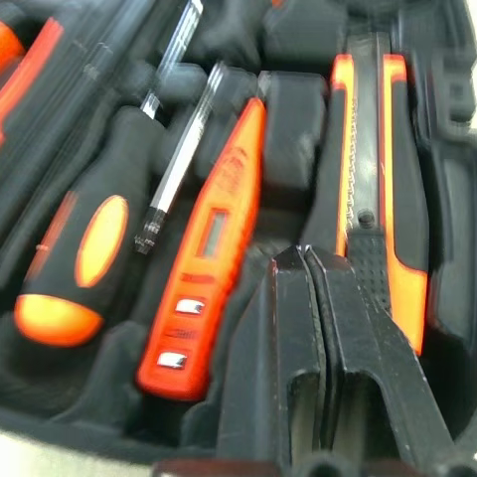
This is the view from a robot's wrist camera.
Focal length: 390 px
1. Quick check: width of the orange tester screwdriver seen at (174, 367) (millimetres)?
18 millimetres
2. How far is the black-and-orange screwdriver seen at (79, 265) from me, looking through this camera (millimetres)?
110 millimetres
